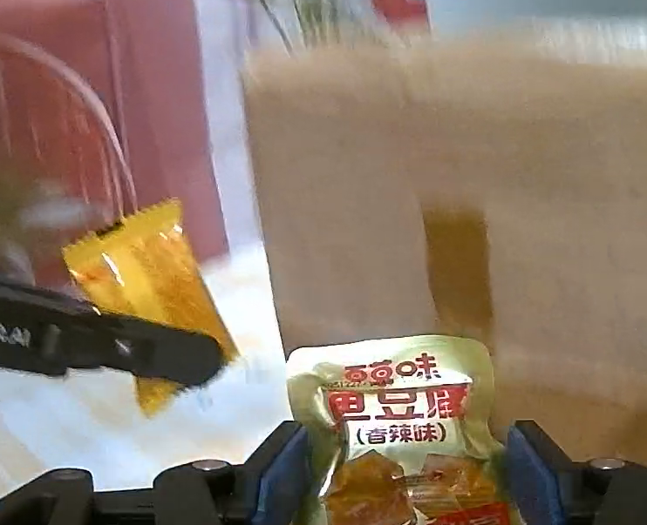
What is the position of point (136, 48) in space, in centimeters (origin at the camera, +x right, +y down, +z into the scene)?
(-19.9, -22.1, 63.4)

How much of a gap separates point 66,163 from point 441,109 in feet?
1.595

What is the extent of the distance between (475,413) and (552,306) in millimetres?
106

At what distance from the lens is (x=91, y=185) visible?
63.2 centimetres

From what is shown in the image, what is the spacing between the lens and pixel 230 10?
70.0cm

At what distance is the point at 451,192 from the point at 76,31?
0.495 m

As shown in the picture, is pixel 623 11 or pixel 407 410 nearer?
pixel 407 410

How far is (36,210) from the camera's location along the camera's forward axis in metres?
0.595

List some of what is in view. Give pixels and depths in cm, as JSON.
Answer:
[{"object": "brown paper bag", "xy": [586, 241], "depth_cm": 21.1}, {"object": "gold tofu snack pouch", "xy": [407, 476], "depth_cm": 12.8}]

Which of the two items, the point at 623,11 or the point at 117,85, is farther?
the point at 623,11

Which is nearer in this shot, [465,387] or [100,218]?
[465,387]

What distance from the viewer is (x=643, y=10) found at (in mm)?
1165

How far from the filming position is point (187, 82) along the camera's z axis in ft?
2.250

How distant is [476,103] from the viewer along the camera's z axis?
216 mm

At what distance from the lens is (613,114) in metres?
0.185

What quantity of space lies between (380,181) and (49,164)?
1.470 ft

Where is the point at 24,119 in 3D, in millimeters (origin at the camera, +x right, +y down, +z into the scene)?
(-290, -136, 569)

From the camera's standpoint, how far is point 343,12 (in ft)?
2.650
